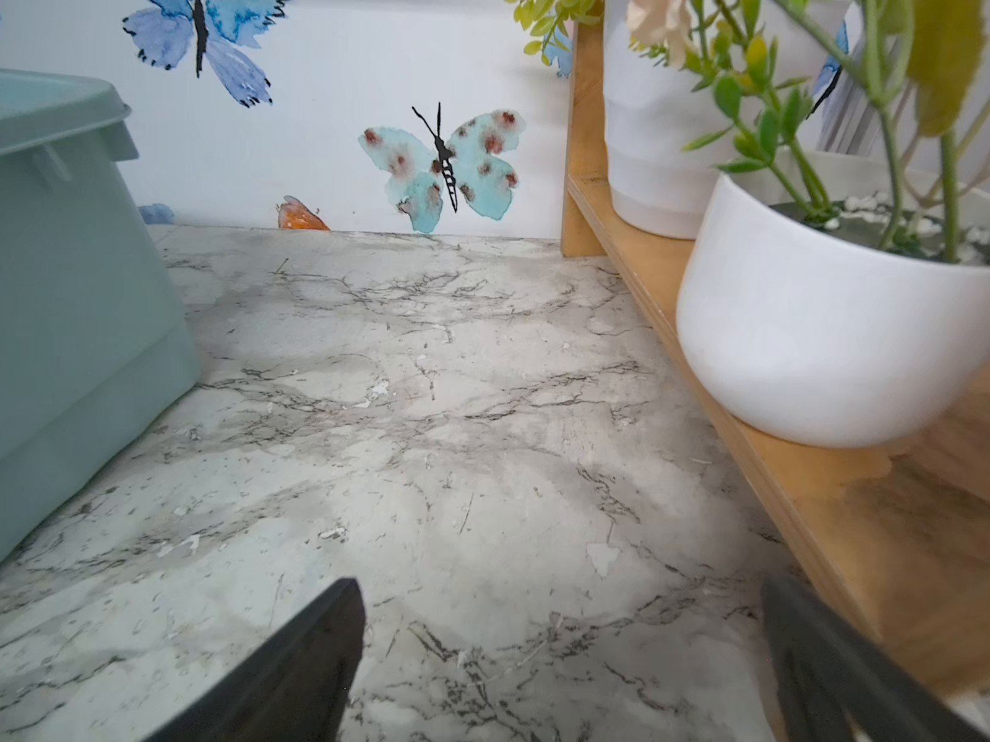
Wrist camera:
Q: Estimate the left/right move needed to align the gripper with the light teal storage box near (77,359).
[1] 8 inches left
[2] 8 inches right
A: [1] 8 inches left
